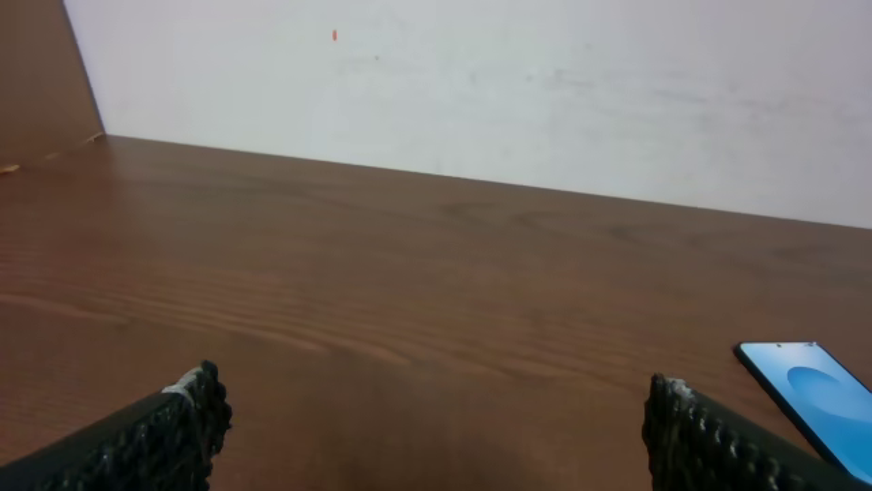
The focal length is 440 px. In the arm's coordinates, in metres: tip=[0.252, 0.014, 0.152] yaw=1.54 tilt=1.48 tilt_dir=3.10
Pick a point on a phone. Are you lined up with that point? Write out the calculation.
Phone: pixel (822, 396)
Where the gripper would land if lowered vertically: below the picture
Gap right in the picture ≈ 0.292 m
Gap up in the picture ≈ 0.153 m
Picture right, in the arm's axes = (cos(yaw), sin(yaw)) = (cos(1.54), sin(1.54)) = (0.031, 1.000)
Picture up, in the arm's axes = (-sin(yaw), cos(yaw)) = (-1.000, 0.031)
Move = gap right × picture right + gap up × picture up = 0.292 × (0.031, 1.000) + 0.153 × (-1.000, 0.031) = (-0.144, 0.297) m
Goal = tip + move = (0.252, 0.014) + (-0.144, 0.297) = (0.108, 0.311) m
Length of the move = √((-0.144)² + 0.297²) = 0.330 m
Lined up (within 0.02 m)? 0.330 ≥ 0.02, so no
